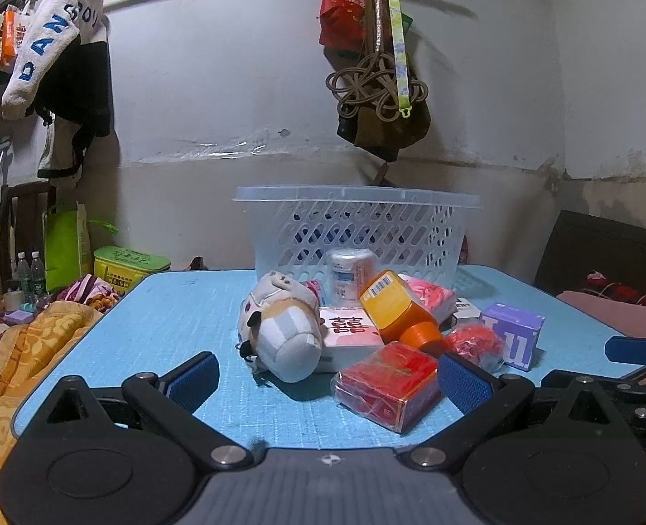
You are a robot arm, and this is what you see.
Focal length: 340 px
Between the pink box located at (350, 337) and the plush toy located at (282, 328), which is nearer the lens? plush toy
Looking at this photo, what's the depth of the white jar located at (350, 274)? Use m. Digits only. 0.300
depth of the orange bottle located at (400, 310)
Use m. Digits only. 0.243
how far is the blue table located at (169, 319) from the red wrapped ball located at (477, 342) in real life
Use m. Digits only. 0.290
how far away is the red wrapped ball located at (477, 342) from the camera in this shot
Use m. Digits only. 0.223
